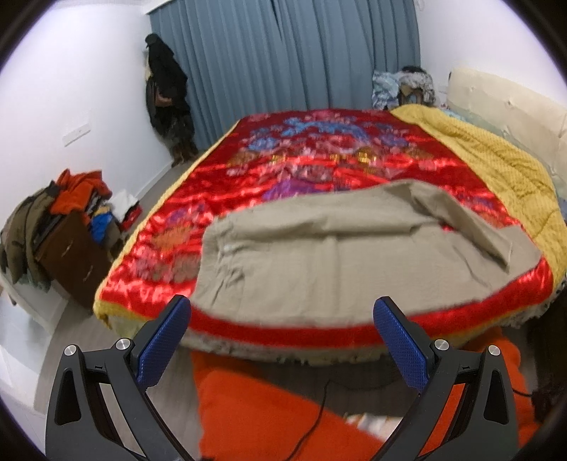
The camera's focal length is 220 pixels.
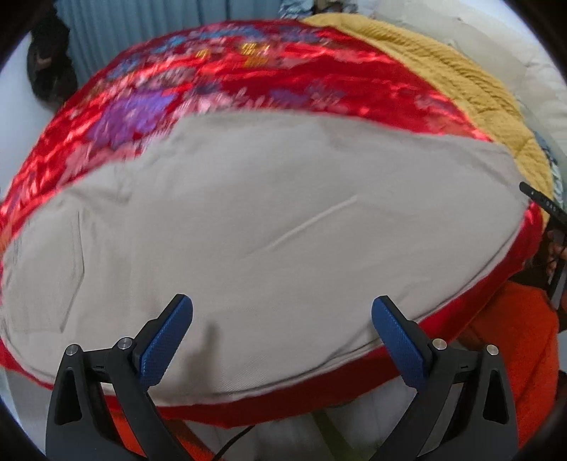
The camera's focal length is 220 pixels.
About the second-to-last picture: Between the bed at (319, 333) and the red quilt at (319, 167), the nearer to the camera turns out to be the bed.
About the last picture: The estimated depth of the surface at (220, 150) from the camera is 0.201 m.
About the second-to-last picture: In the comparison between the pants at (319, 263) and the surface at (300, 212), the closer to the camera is the pants at (319, 263).
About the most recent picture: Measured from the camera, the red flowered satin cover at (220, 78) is 0.316 m away.
